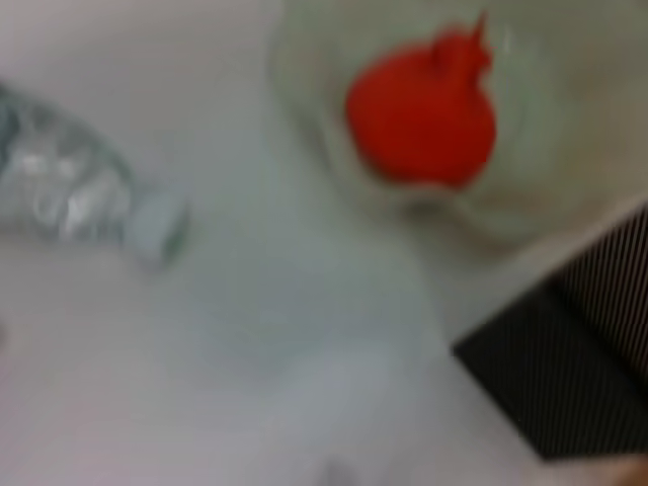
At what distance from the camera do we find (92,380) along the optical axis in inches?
11.19

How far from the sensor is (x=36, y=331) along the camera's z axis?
0.951 feet

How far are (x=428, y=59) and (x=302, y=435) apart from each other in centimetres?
19.4

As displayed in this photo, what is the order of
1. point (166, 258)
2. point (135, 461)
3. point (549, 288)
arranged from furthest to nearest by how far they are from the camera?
point (166, 258), point (135, 461), point (549, 288)

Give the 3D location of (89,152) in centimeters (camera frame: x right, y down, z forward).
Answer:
(-11.3, -4.3, 29.0)

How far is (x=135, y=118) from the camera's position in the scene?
0.34 meters

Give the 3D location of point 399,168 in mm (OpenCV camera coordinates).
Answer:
(34, -38, 305)

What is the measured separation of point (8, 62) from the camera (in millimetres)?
347

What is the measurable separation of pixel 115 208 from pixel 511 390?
0.20 meters

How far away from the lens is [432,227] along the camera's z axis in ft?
1.10

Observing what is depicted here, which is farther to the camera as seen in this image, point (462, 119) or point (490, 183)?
point (490, 183)

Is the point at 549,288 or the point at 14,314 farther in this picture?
the point at 14,314

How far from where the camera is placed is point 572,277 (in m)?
0.21

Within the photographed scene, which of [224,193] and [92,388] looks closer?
[92,388]

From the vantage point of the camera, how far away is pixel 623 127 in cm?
34.3

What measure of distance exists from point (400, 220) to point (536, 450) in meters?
0.13

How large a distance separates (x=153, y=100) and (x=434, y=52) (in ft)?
0.52

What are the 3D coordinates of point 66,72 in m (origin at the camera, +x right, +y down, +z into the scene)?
(-0.149, -0.097, 0.348)

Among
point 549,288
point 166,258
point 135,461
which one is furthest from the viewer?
point 166,258

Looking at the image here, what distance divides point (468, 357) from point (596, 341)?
91 millimetres

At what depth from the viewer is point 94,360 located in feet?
0.94

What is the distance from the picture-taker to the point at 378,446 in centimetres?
28.7

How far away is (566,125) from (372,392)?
0.20m
